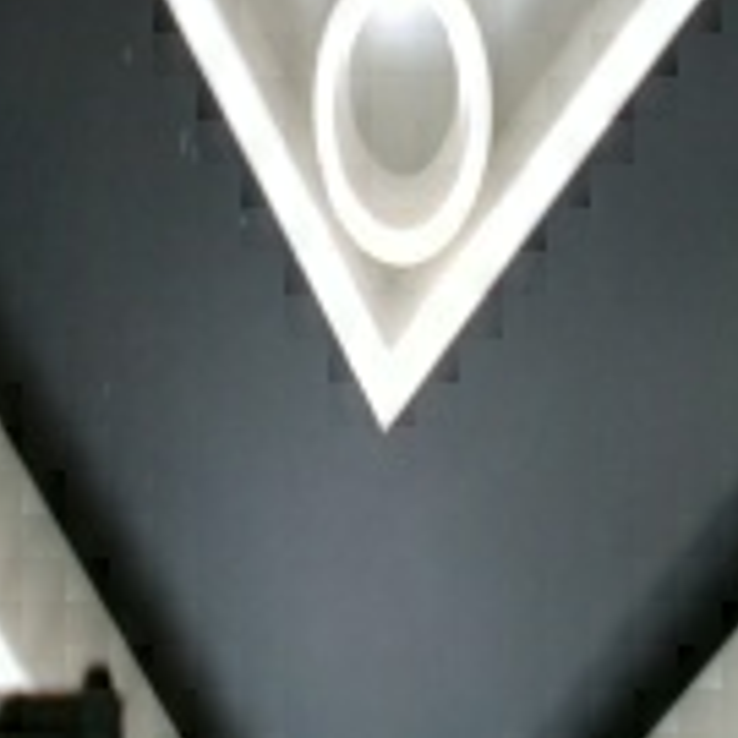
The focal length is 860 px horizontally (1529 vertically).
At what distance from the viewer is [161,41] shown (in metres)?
0.182

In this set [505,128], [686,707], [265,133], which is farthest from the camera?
[686,707]

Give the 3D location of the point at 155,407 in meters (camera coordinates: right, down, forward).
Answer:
(-0.047, 0.005, 0.197)

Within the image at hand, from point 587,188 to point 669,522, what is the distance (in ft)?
0.166

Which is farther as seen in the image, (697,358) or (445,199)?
(697,358)

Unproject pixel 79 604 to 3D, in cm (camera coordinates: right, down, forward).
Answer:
(-6.4, 2.9, 19.9)

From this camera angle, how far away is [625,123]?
0.183 metres

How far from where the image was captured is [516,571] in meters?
0.204

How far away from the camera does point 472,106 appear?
0.154 metres

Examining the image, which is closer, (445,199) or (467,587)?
(445,199)

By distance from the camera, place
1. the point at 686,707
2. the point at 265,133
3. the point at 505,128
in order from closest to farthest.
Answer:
the point at 265,133 → the point at 505,128 → the point at 686,707

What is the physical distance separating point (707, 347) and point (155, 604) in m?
0.131

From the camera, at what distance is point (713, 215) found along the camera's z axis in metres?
0.187

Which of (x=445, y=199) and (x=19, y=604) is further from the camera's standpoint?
(x=19, y=604)

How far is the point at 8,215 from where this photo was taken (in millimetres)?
189

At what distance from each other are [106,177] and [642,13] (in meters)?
0.112

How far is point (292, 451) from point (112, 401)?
0.132 ft

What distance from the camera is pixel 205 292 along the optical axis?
0.192m

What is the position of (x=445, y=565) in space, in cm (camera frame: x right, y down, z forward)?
(1.8, 2.6, 20.4)

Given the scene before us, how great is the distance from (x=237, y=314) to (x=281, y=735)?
60mm

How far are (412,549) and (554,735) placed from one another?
0.045 m

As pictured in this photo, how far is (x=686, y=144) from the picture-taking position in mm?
184

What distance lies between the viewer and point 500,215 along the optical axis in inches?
6.20
